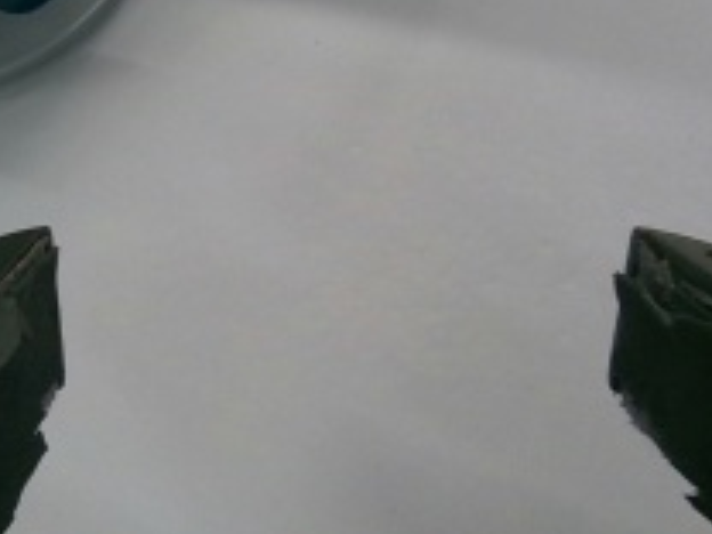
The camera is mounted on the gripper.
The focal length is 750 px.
> Could you check which is nearer to the camera, the spot at pixel (672, 491) or the spot at pixel (501, 1)?
The spot at pixel (672, 491) is closer.
> Is the spot at pixel (189, 107) located more distant from the camera compared to the spot at pixel (59, 511)? Reply YES or NO.
YES
> What's the camera's distance to the spot at pixel (641, 63), in cm?
Estimated at 20 cm.
